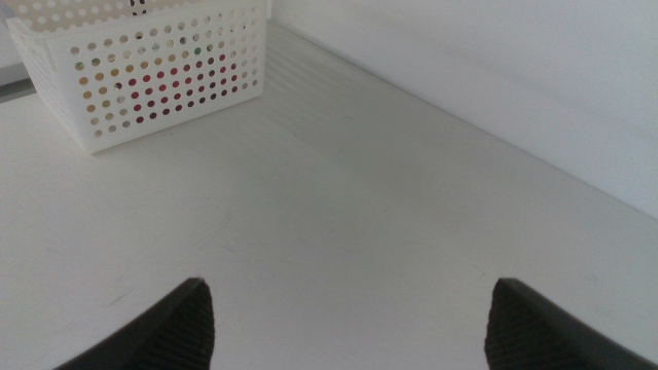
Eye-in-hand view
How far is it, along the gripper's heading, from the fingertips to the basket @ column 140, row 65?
40.0 cm more.
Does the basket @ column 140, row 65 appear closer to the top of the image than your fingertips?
Yes.
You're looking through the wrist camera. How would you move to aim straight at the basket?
Correction is 20.5 cm left and 1.9 cm up.
